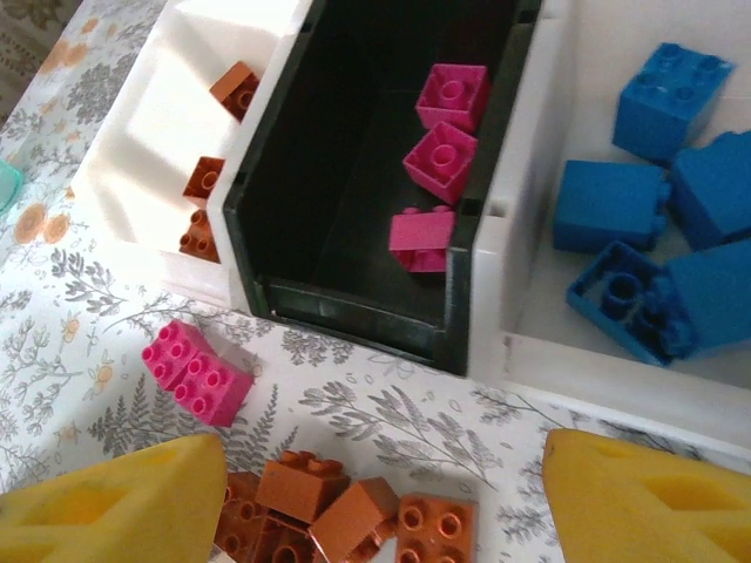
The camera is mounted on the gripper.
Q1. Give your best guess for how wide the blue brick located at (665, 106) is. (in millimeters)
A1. ~40 millimeters

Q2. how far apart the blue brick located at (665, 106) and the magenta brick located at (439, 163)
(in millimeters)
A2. ~106 millimeters

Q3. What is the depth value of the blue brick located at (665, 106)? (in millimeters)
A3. ~193 millimeters

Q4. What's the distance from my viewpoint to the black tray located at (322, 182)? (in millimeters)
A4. ~262 millimeters

